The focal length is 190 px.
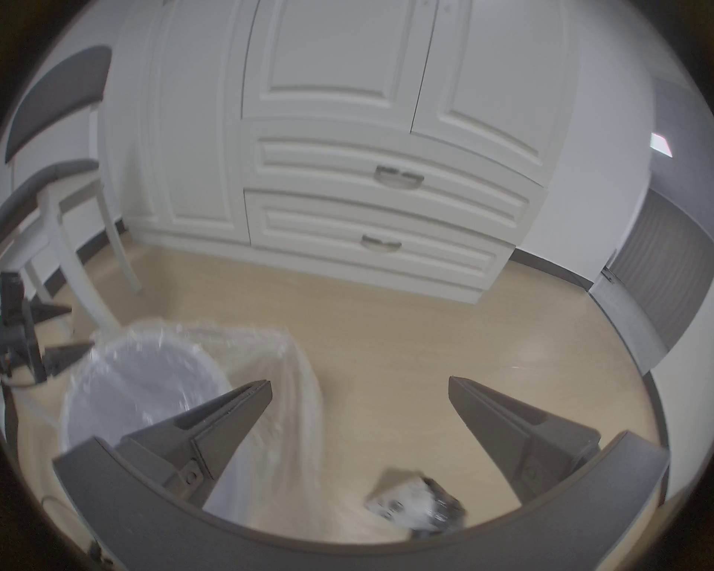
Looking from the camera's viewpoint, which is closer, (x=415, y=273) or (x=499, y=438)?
(x=499, y=438)

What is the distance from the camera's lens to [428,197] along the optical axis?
16.46 inches

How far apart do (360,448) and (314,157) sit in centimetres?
60.1

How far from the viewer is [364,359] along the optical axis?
42.8 centimetres

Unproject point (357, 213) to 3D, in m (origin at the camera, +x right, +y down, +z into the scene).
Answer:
(0.001, -0.183, 0.474)

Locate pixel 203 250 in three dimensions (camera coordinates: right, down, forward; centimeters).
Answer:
(-58.5, -13.4, 60.6)

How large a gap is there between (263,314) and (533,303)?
1.147m

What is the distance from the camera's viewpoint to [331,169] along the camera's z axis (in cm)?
40.1

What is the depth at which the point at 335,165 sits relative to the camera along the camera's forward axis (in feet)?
1.295

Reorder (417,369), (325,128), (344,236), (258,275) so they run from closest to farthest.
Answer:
(325,128) → (417,369) → (344,236) → (258,275)

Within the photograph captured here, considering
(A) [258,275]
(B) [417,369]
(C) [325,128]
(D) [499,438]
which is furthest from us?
(A) [258,275]

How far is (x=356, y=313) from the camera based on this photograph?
532 mm

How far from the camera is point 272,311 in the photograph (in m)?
0.488

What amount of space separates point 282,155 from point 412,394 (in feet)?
2.029

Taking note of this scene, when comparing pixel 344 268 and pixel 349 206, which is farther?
pixel 344 268

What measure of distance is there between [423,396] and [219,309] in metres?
0.554

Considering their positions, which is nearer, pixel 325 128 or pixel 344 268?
pixel 325 128

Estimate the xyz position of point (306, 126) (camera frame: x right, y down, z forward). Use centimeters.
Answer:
(-11.2, -34.8, 34.2)

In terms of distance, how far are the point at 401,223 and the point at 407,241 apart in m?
0.055

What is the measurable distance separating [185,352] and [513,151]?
0.673 metres

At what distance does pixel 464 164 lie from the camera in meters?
0.359

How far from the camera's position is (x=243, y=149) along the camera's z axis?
0.374 meters

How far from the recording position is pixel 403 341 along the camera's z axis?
19.06 inches
